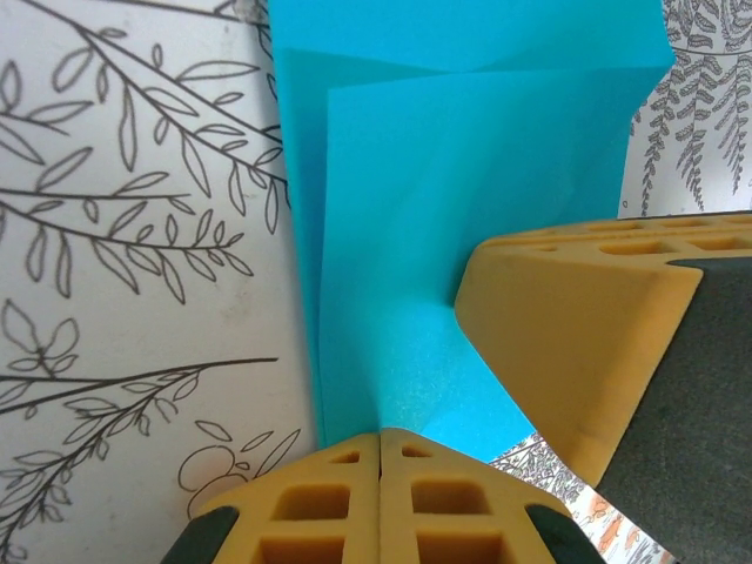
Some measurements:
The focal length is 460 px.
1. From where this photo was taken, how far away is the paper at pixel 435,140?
7.6 cm
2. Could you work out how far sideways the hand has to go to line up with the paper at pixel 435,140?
0.9 cm right
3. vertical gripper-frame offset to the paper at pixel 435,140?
6.0 cm up
